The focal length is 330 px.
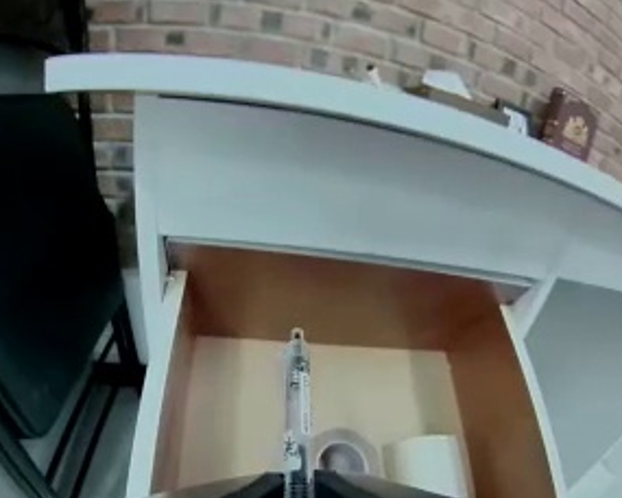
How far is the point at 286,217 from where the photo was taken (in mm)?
198

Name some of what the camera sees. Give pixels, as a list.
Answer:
- clear pen [297,398]

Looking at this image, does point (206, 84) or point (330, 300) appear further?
point (330, 300)

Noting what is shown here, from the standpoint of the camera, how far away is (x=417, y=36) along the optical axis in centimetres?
67.3

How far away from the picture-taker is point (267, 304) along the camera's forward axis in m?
0.27

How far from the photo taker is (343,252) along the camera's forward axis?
0.739 ft

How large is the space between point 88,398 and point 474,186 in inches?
33.99

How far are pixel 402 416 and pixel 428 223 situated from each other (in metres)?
0.19

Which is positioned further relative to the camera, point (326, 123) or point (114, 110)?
point (114, 110)

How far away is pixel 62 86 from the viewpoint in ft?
0.34

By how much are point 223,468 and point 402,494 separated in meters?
0.20

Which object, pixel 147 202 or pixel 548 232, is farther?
pixel 548 232

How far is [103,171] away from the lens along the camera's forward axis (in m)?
0.67

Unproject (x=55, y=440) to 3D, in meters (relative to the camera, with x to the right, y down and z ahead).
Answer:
(-0.527, 0.371, 0.494)

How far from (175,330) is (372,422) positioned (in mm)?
198

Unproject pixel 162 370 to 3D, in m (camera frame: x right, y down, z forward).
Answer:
(-0.087, 0.069, 0.173)

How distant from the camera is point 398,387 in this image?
0.31 meters

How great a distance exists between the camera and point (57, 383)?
0.35 m
